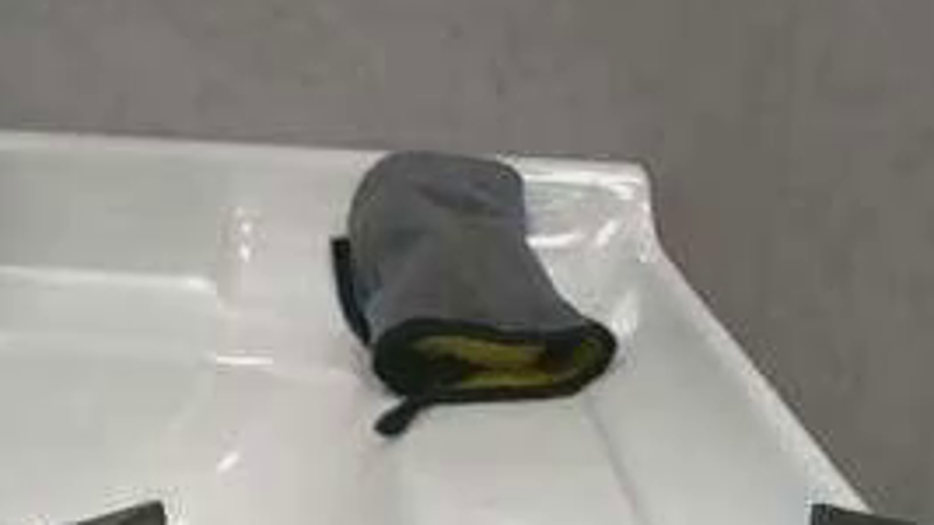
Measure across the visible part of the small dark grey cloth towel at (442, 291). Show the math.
Physical size ~ 8.8 cm
Edges: (355, 331), (533, 250)
Size in the image = sqrt((533 - 355)**2 + (331 - 250)**2) = 196 px
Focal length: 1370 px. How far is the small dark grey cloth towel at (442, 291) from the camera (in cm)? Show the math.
Depth = focal length * physical size / size in the image = 1370 * 8.8 / 196 = 61.5 cm
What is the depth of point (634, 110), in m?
0.73
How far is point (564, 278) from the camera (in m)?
0.68
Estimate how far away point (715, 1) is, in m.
0.72
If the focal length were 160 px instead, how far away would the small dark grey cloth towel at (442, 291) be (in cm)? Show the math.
Depth = focal length * physical size / size in the image = 160 * 8.8 / 196 = 7.2 cm
